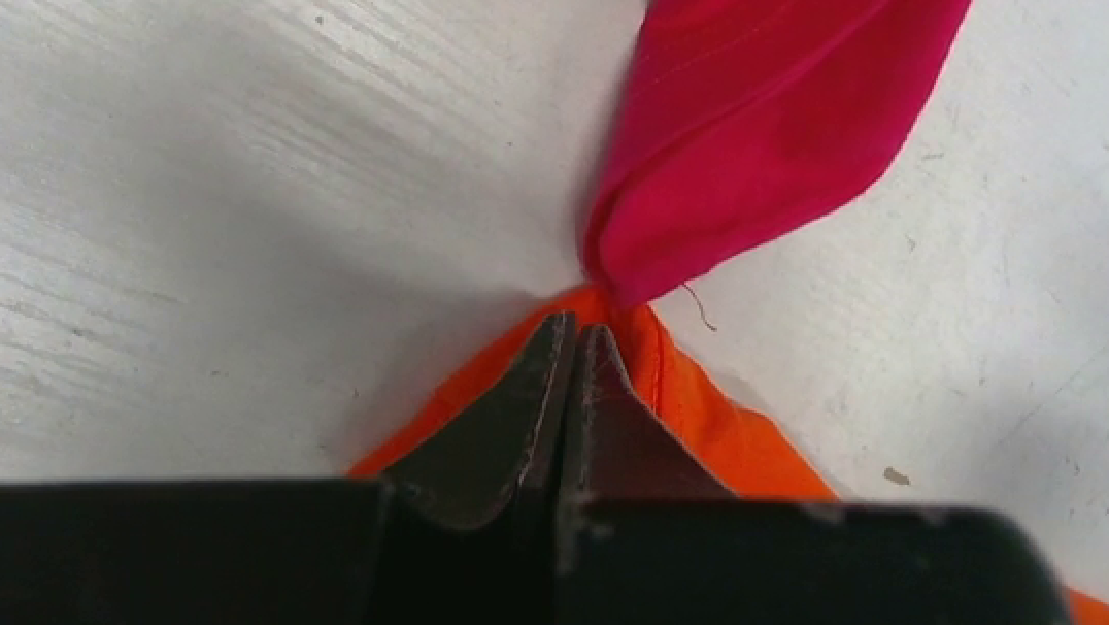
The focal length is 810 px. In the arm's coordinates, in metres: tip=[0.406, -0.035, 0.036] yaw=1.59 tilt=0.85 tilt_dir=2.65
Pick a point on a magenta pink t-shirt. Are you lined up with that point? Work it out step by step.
Magenta pink t-shirt: at (815, 15)
Where the gripper would land if lowered straight down: (533, 316)
Offset right in the image ≈ 0.041 m
Offset up in the image ≈ 0.059 m
Image right, in the arm's axes = (cos(yaw), sin(yaw)) = (cos(1.59), sin(1.59)) = (-0.019, 1.000)
Image up, in the arm's axes = (-sin(yaw), cos(yaw)) = (-1.000, -0.019)
Move = offset right · image right + offset up · image up = 0.041 · (-0.019, 1.000) + 0.059 · (-1.000, -0.019) = (-0.060, 0.040) m
Goal = tip + move = (0.406, -0.035) + (-0.060, 0.040) = (0.346, 0.005) m
Distance to move = √((-0.060)² + 0.040²) = 0.072 m
Lined up (within 0.02 m)? 0.072 ≥ 0.02, so no
